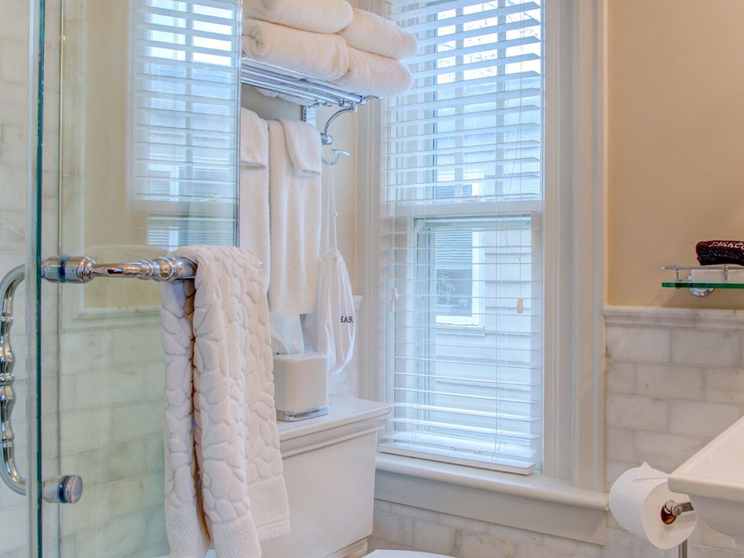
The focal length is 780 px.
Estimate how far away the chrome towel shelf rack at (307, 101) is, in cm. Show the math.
Edge pixels: (242, 57), (365, 102)
Real size ≈ 35.3 cm
Size in the image = √((365 - 242)² + (102 - 57)²) = 131 px
Depth = focal length × real size / size in the image = 780 × 35.3 / 131 = 210.2 cm
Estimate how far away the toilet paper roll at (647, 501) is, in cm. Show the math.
Edge pixels: (613, 483), (694, 529)
Real size ≈ 17.3 cm
Size in the image = √((694 - 613)² + (529 - 483)²) = 93 px
Depth = focal length × real size / size in the image = 780 × 17.3 / 93 = 145.1 cm
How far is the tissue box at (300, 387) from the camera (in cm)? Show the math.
Edge pixels: (300, 353), (300, 419)
Real size ≈ 16.3 cm
Size in the image = 419 - 353 = 66 px
Depth = focal length × real size / size in the image = 780 × 16.3 / 66 = 192.6 cm
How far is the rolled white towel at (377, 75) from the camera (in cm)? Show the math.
Edge pixels: (347, 67), (411, 85)
Real size ≈ 18.3 cm
Size in the image = √((411 - 347)² + (85 - 67)²) = 66 px
Depth = focal length × real size / size in the image = 780 × 18.3 / 66 = 216.3 cm
